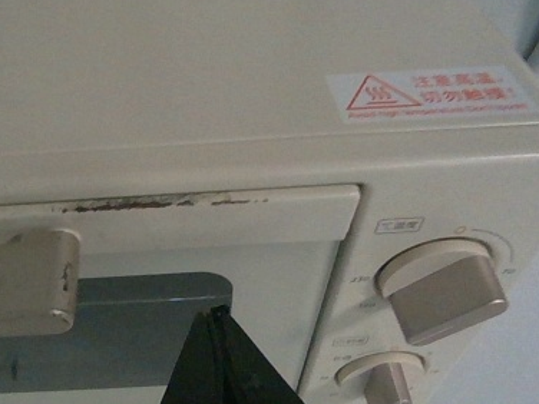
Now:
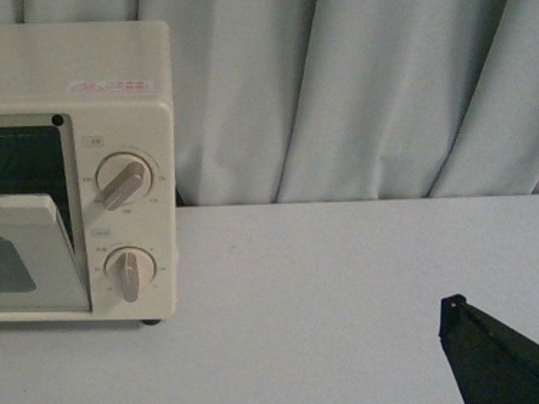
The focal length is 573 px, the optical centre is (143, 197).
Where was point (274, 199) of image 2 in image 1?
hidden
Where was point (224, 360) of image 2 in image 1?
out of view
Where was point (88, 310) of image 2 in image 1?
out of view
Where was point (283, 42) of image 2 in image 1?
out of view
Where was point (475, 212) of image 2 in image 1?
out of view
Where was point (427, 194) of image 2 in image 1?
out of view
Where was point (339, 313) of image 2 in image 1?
out of view
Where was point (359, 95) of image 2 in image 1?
out of view
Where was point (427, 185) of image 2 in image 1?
out of view
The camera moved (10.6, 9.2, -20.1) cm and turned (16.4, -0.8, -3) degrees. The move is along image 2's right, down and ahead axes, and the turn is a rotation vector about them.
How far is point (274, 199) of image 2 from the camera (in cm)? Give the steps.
Match in image 1: hidden, so can't triangulate
Depth by eye: about 60.9 cm
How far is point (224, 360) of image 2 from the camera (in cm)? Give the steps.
Match in image 1: out of view, so can't triangulate
Depth by eye: about 42.3 cm
